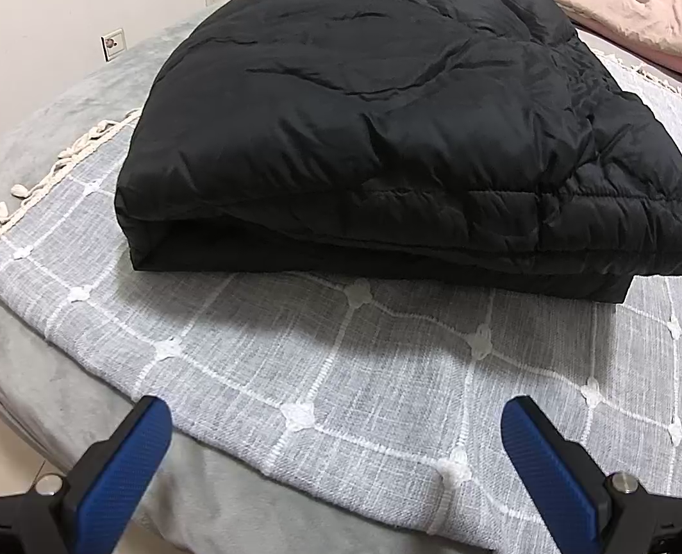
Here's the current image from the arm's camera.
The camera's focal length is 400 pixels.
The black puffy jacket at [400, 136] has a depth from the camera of 14.5 cm.
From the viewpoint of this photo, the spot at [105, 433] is 16.0 cm away.
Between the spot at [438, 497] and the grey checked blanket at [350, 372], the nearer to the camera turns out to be the spot at [438, 497].
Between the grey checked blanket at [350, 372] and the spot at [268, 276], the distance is 7.2 cm.
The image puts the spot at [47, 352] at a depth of 18.3 cm.
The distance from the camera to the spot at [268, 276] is 21.6 cm.
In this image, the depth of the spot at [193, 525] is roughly 14.1 cm.
